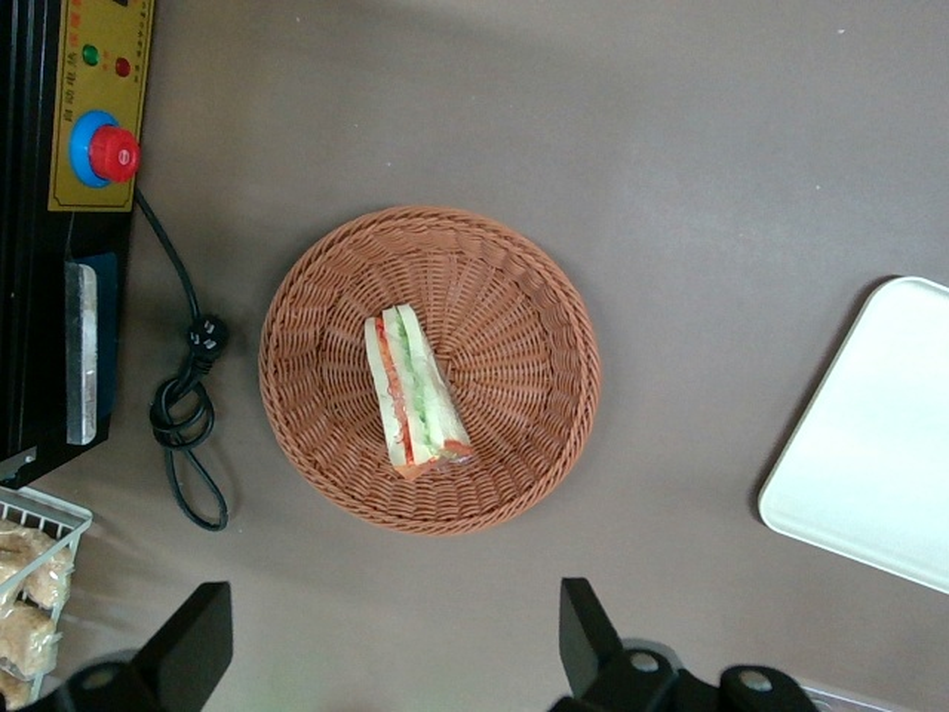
If someone subtracted the length of the sandwich from the length of the basket at (506, 322) and got a positive number, did they make an error? -> no
If a lid made to fit the basket at (506, 322) were put over the sandwich, would it be too small? -> no
